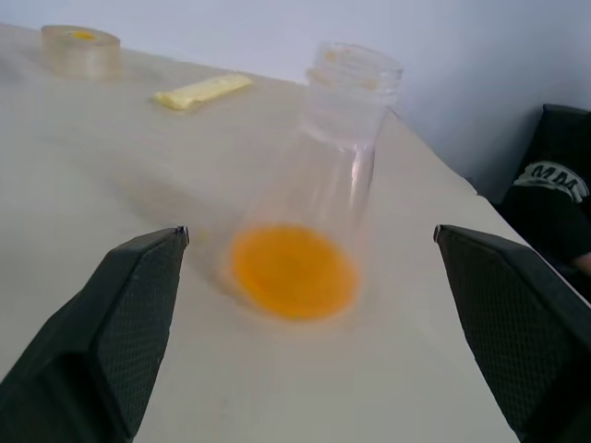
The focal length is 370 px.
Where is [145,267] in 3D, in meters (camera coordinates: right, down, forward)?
(-0.029, 0.009, 0.073)

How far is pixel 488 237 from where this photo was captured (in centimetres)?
8.4

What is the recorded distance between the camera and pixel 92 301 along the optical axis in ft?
0.204

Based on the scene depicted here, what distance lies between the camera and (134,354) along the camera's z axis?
0.067 metres

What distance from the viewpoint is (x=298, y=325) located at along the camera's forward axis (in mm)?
241

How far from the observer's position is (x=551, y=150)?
0.808m

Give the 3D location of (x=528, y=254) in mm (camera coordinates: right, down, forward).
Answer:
(48, 7, 74)

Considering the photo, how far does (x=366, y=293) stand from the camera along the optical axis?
27.5 cm

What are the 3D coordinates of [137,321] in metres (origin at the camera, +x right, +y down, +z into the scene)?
(-0.029, 0.019, 0.068)

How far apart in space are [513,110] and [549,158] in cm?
15.2

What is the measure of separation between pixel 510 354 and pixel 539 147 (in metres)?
0.935

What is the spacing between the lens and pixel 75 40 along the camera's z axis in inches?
19.05

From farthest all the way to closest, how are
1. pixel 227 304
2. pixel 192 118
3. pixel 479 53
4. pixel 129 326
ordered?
1. pixel 479 53
2. pixel 192 118
3. pixel 227 304
4. pixel 129 326

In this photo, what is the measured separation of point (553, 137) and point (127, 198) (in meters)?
0.880

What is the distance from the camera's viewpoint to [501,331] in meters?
0.071

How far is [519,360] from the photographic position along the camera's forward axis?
6.7 centimetres

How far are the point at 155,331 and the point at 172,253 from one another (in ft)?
0.068

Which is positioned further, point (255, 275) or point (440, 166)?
point (440, 166)

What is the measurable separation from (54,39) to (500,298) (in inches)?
23.72

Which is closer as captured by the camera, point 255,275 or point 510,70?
point 255,275

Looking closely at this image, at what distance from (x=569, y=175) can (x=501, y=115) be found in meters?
0.205

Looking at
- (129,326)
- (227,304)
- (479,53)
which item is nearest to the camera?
(129,326)
